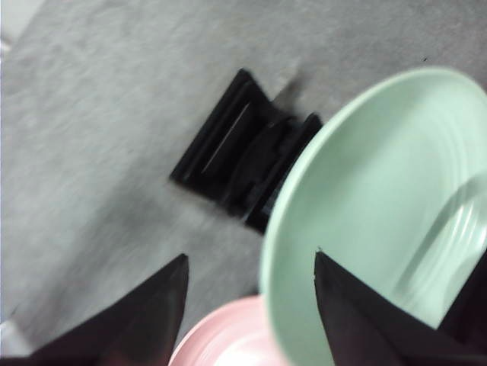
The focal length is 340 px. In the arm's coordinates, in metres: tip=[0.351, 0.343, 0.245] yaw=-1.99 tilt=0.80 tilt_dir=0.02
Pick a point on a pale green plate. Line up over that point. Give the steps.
Pale green plate: pixel (384, 192)
Going straight down, the gripper lands at: (342, 288)
Gap right in the picture ≈ 0.046 m
Gap up in the picture ≈ 0.060 m
Picture right, in the arm's axes = (cos(yaw), sin(yaw)) = (cos(-1.99), sin(-1.99)) = (-0.407, -0.913)
Picture up, in the arm's axes = (-sin(yaw), cos(yaw)) = (0.913, -0.407)
Move = gap right · picture right + gap up · picture up = 0.046 · (-0.407, -0.913) + 0.060 · (0.913, -0.407) = (0.036, -0.066) m
Target = tip + move = (0.351, 0.343) + (0.036, -0.066) = (0.387, 0.277) m
Distance to move = √(0.036² + (-0.066)²) = 0.075 m
Lined up before moving (within 0.02 m)? 0.075 ≥ 0.02, so no
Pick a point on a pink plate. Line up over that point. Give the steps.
Pink plate: pixel (233, 337)
Going straight down, the gripper lands at: (342, 288)
Gap right in the picture ≈ -0.101 m
Gap up in the picture ≈ -0.043 m
Picture right, in the arm's axes = (cos(yaw), sin(yaw)) = (cos(-1.99), sin(-1.99)) = (-0.407, -0.913)
Picture up, in the arm's axes = (-sin(yaw), cos(yaw)) = (0.913, -0.407)
Move = gap right · picture right + gap up · picture up = -0.101 · (-0.407, -0.913) + (-0.043) · (0.913, -0.407) = (0.002, 0.110) m
Target = tip + move = (0.351, 0.343) + (0.002, 0.110) = (0.353, 0.453) m
Distance to move = √(0.002² + 0.110²) = 0.110 m
Lined up before moving (within 0.02 m)? 0.110 ≥ 0.02, so no
